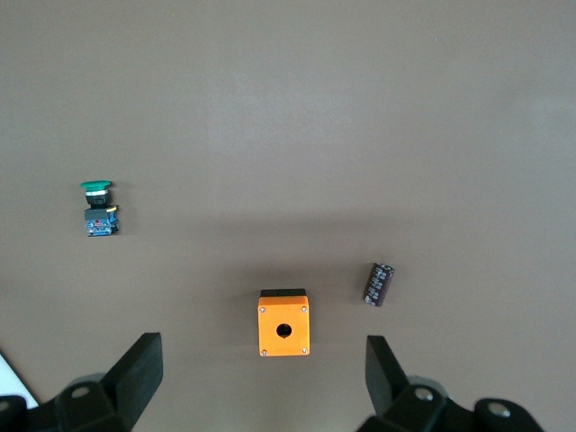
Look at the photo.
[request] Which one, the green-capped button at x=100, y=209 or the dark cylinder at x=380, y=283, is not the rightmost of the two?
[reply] the green-capped button
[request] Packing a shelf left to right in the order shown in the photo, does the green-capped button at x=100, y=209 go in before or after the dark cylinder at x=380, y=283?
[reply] before
